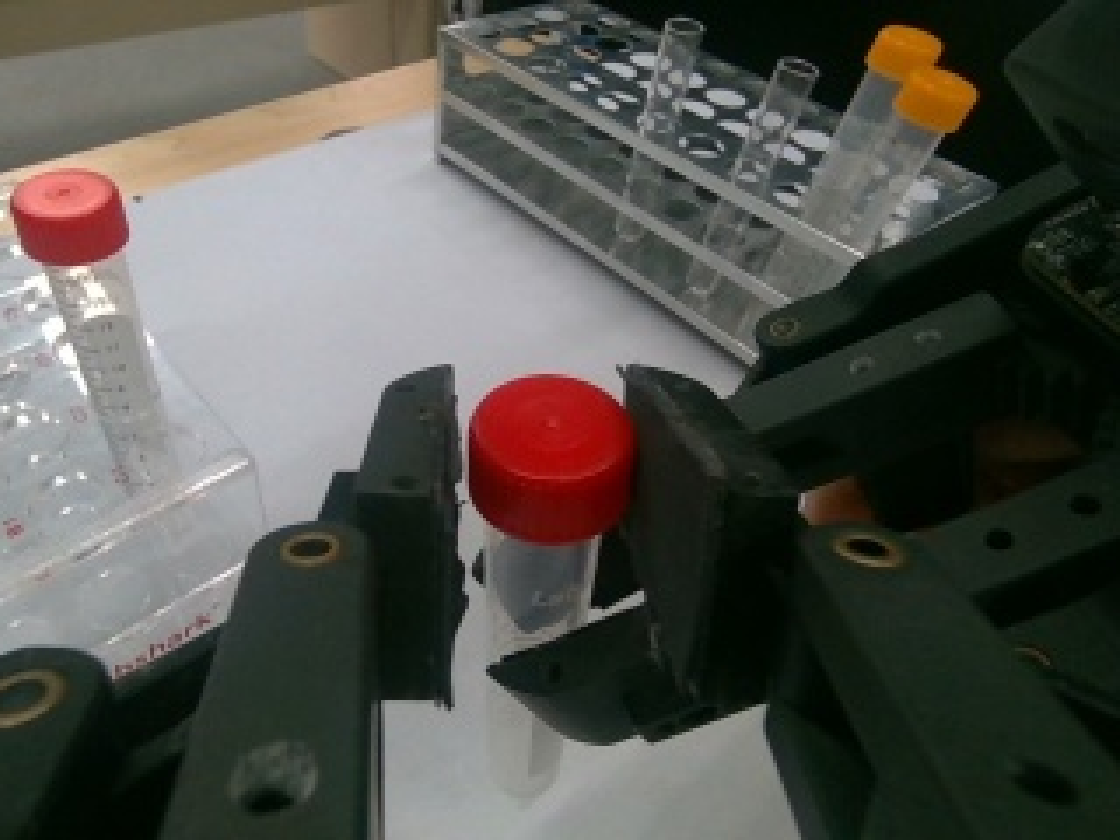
Q: The red cap @ (551, 446): how wide in cm?
A: 2.0
Q: I'd like to know which is nearer the camera: the orange cap @ (939, 96) or the red cap @ (551, 446).
A: red cap
Q: Estimate the distance that separates the red cap @ (551, 446) and the orange cap @ (939, 96). [cm]
A: 21.7
